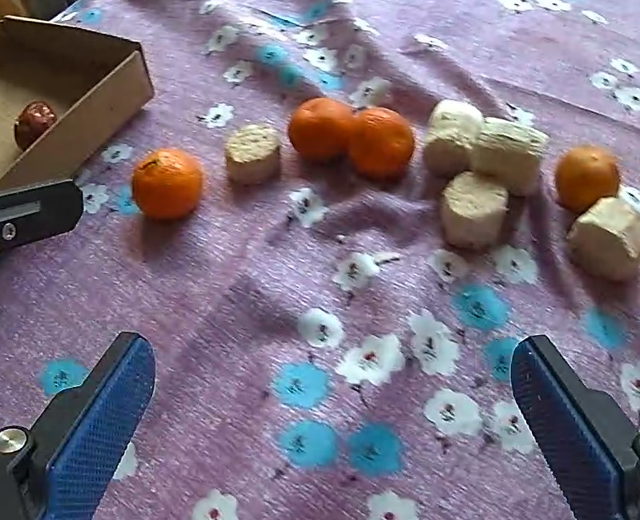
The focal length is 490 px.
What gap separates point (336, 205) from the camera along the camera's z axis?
230 mm

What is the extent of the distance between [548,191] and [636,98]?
0.121 meters

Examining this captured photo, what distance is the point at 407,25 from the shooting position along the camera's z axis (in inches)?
12.51

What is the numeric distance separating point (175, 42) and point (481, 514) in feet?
1.183

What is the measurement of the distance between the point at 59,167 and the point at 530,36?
1.044 ft

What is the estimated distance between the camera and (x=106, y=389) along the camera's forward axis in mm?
90

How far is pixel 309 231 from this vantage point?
0.744 feet

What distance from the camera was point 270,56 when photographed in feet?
0.956

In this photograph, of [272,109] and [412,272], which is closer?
[412,272]

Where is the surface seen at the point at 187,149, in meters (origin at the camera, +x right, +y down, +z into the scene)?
(-0.077, -0.062, 0.270)

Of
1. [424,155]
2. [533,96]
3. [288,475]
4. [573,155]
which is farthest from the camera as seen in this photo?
[533,96]

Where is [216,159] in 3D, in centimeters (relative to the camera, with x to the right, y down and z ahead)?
(-5.7, -5.4, 26.2)

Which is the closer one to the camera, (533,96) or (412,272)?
(412,272)

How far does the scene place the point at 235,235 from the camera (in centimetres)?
22.9

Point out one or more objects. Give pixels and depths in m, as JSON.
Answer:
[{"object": "box", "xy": [83, 58], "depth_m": 0.313}, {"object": "pale chunk", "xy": [473, 208], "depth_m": 0.199}]

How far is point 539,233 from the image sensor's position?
208 mm

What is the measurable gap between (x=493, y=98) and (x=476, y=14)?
0.374ft

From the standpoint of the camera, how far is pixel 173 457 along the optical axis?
0.175m
